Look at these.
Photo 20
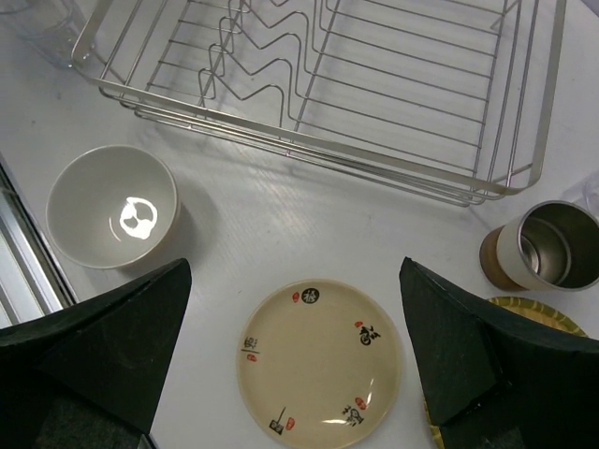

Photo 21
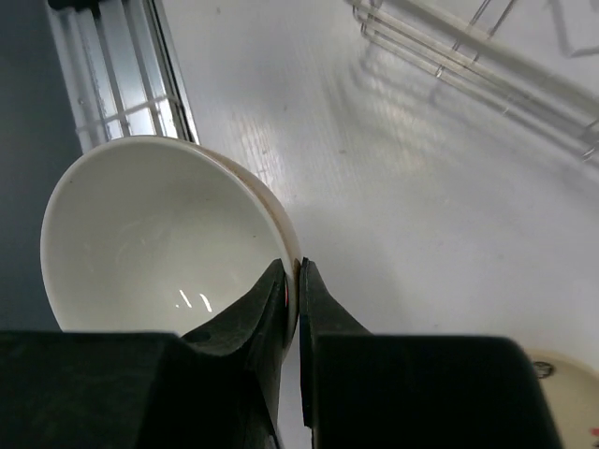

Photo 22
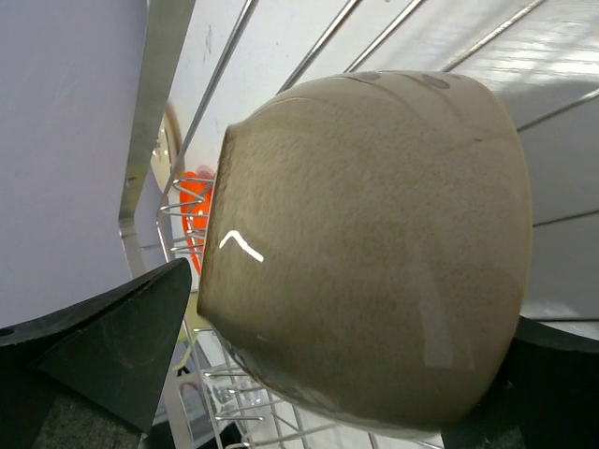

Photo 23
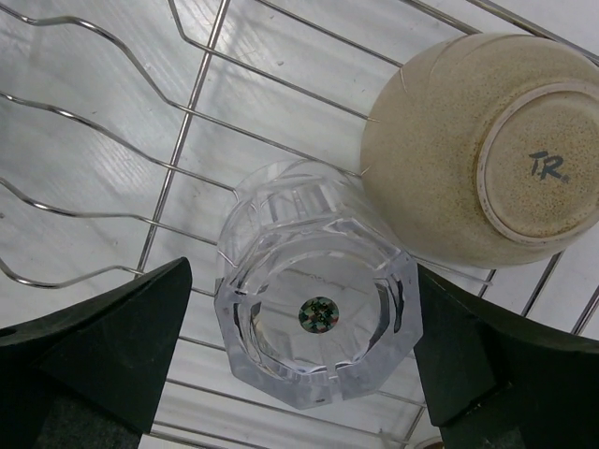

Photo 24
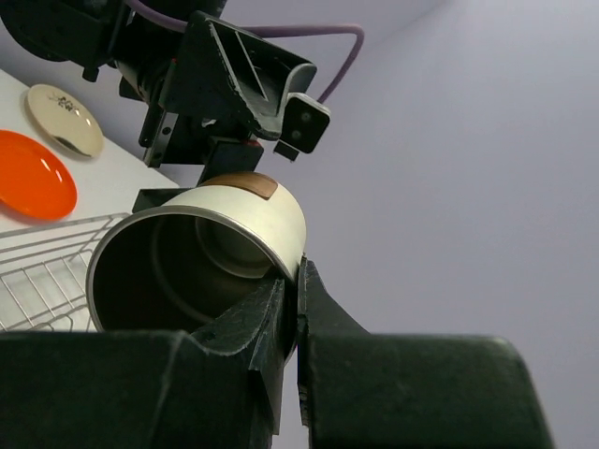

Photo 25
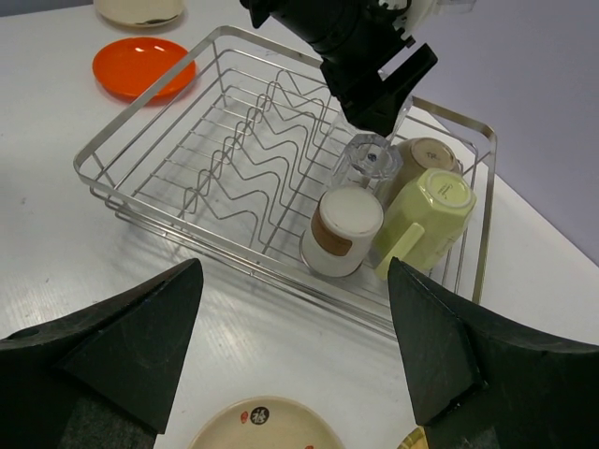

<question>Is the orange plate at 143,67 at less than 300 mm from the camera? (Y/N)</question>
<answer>N.</answer>
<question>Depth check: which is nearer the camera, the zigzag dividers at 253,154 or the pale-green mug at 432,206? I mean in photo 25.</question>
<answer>The pale-green mug.</answer>
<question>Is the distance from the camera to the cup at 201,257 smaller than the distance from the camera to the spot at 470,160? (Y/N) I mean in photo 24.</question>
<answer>Y.</answer>
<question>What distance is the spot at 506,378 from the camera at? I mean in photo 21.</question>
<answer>31 mm.</answer>
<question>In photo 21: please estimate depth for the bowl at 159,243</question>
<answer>186 mm.</answer>
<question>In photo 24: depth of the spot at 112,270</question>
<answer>139 mm.</answer>
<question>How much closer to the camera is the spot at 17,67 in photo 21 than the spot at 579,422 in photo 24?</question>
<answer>158 mm.</answer>
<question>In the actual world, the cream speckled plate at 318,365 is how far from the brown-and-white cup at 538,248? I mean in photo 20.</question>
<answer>249 mm.</answer>
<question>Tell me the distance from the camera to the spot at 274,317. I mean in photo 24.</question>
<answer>89 mm.</answer>
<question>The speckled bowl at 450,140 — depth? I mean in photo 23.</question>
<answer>137 mm.</answer>
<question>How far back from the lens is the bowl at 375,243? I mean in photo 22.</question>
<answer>76 mm.</answer>
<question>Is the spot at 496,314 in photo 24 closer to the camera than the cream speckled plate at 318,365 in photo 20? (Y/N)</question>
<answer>N.</answer>
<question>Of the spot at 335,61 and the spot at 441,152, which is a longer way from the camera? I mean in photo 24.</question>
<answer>The spot at 335,61.</answer>
